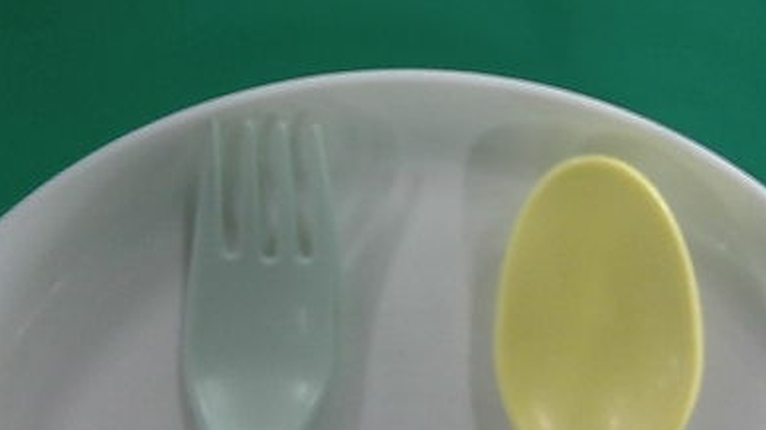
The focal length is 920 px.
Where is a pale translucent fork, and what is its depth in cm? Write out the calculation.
Pixel: (257, 340)
Opposite edges: (184, 354), (332, 362)
Apparent size = sqrt((332 - 184)**2 + (362 - 354)**2) = 148 px
True size ~ 2.5 cm
Distance from the camera = focal length * true size / apparent size = 920 * 2.5 / 148 = 15.5 cm
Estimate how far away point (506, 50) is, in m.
0.162
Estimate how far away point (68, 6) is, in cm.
15.8
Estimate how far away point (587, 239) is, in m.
0.152
